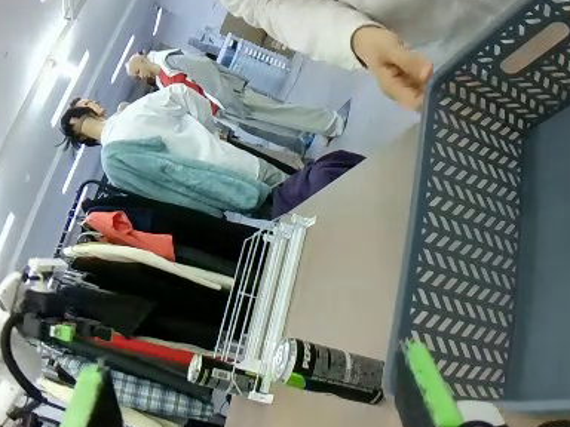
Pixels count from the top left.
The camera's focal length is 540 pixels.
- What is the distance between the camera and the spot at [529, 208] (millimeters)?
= 518
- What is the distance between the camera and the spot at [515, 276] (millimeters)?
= 504
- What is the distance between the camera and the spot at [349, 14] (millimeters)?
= 645
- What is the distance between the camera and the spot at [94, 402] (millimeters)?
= 117
